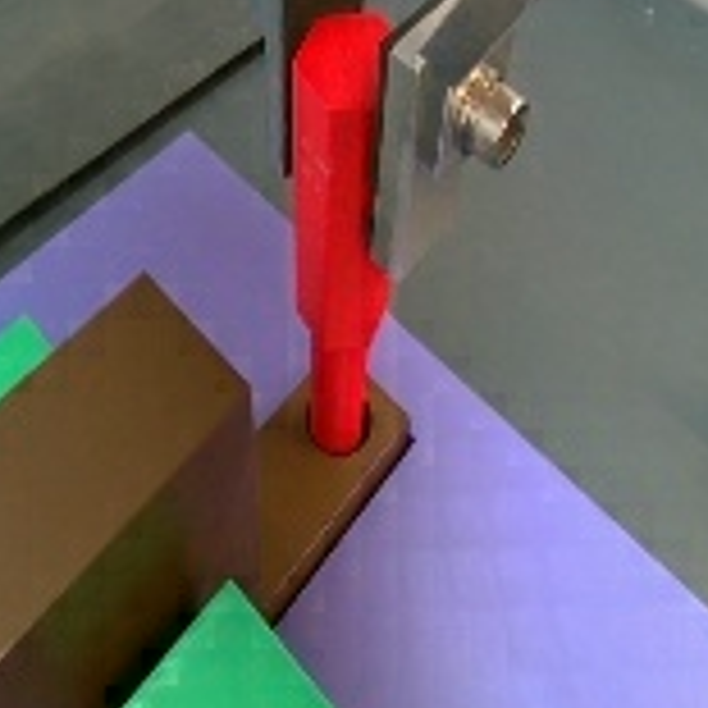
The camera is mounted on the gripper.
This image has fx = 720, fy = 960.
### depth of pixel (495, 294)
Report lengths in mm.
322 millimeters

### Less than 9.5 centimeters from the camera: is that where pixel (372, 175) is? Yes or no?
No

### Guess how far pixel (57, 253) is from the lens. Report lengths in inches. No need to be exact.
10 inches

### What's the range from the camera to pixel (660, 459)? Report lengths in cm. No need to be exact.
29 centimeters

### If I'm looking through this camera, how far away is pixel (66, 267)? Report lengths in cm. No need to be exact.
24 centimeters

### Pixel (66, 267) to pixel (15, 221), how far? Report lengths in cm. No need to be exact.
10 centimeters

